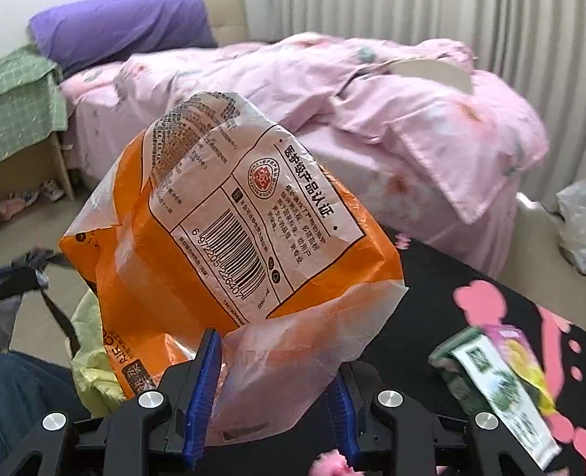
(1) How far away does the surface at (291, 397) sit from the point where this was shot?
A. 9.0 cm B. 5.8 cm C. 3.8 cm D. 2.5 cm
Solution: A. 9.0 cm
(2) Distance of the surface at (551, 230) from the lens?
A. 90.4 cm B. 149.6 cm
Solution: B. 149.6 cm
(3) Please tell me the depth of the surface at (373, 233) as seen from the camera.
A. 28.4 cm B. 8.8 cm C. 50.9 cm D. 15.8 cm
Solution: B. 8.8 cm
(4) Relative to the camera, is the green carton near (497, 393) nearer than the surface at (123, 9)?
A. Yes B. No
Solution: A. Yes
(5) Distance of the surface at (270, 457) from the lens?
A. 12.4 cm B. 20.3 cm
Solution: B. 20.3 cm
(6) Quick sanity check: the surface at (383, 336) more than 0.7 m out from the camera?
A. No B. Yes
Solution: A. No
